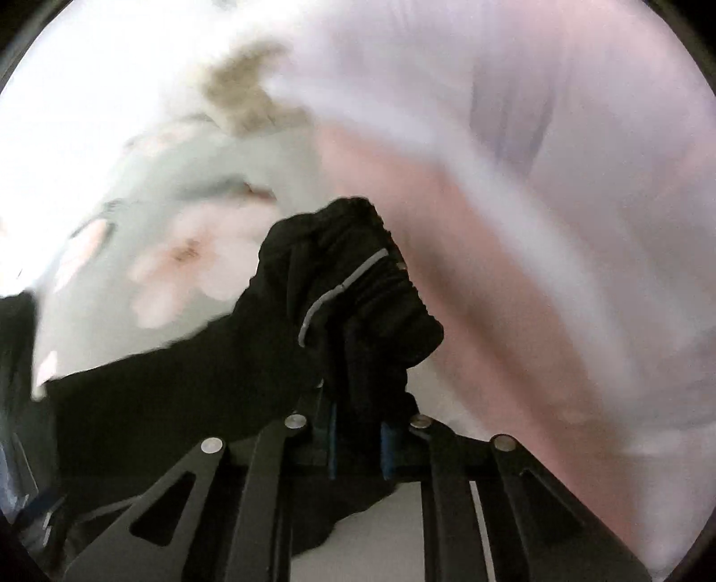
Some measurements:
Operator: does the spot at pixel [418, 528] sit closer to the lens than the spot at pixel [492, 444] does
True or false?
Robot: False
Operator: 14 centimetres — is the spot at pixel [323, 274] closer than that to the camera? True or false?
Robot: True
Operator: From where this photo was taken, how far away is the spot at pixel [207, 288] in centimetres?
Robot: About 26.2 centimetres.
Operator: Let me know the depth of the spot at pixel [274, 171]. (Unit: centimetres)
Robot: It's about 37.4 centimetres away.
Operator: How long would a straight line from the spot at pixel [418, 528] to the spot at pixel [323, 274] be in centimetres?
Robot: Estimated: 18.6 centimetres.
Operator: Distance of the spot at pixel [373, 529] from the lens in centimetres?
Robot: 14.3 centimetres, roughly.
